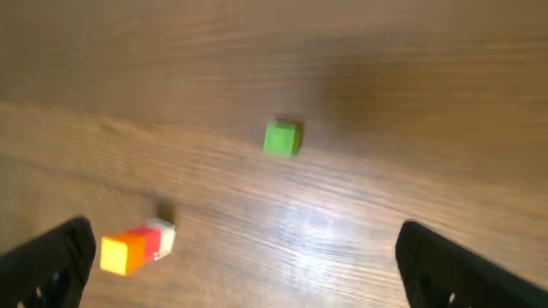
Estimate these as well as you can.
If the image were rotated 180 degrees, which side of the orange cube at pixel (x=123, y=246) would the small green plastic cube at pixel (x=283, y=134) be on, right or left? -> left
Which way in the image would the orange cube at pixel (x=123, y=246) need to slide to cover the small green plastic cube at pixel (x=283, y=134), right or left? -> right
